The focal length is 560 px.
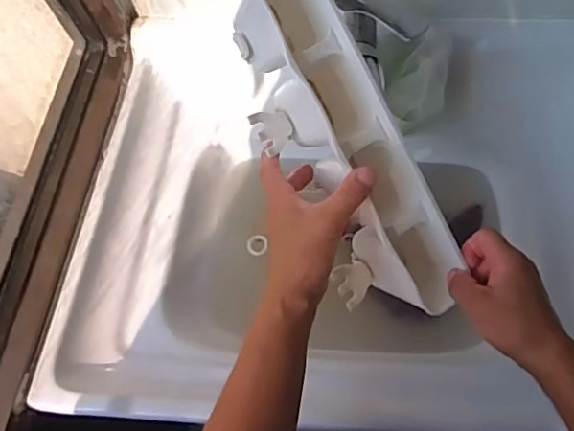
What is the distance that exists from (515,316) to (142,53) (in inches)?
22.70

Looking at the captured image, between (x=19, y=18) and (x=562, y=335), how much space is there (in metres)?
0.800

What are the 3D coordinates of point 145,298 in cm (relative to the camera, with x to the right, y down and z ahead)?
(-15.5, 8.9, 65.7)

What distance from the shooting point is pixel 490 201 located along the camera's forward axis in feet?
2.283

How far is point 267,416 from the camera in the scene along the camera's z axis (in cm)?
38.8

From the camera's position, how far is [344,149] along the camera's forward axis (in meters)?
0.443

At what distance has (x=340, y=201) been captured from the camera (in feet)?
1.369

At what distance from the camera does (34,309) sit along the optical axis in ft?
1.988

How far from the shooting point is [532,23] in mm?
655

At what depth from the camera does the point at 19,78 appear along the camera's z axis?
965 mm

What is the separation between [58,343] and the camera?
1.984 feet

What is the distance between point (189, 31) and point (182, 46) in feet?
0.074

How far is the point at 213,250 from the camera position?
0.706 m

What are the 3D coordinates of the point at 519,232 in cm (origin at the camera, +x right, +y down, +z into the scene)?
(28.6, 1.8, 65.9)

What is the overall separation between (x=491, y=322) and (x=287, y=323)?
0.505 feet

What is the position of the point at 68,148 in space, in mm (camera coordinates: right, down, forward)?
(-252, -82, 676)
